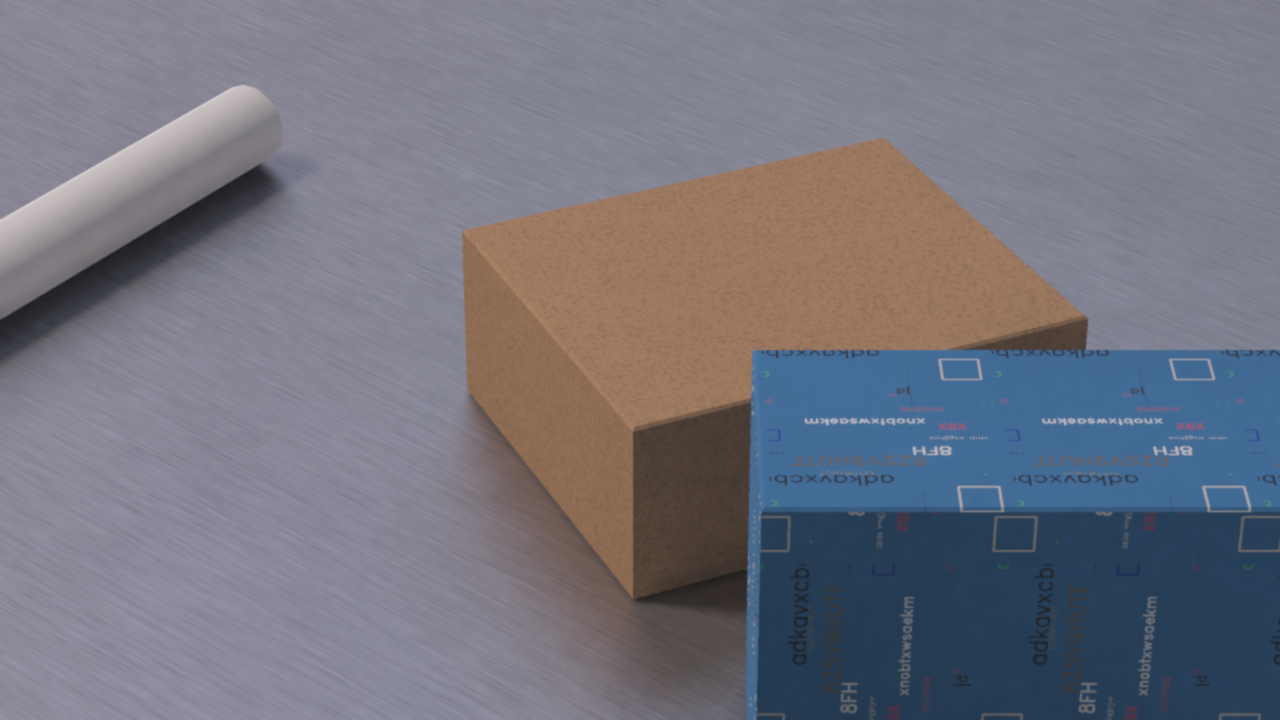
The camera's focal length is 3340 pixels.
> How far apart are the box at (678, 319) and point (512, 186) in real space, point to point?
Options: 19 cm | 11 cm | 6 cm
19 cm
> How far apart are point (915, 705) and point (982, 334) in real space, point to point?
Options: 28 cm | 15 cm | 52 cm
15 cm
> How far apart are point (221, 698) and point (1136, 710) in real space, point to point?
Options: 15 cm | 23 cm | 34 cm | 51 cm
23 cm
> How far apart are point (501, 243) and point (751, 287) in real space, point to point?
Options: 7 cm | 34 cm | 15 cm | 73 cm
7 cm
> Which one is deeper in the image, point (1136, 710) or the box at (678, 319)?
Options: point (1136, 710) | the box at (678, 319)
the box at (678, 319)
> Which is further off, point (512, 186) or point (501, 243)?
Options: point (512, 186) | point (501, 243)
point (512, 186)
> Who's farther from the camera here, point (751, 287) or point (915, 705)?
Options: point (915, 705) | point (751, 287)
point (751, 287)
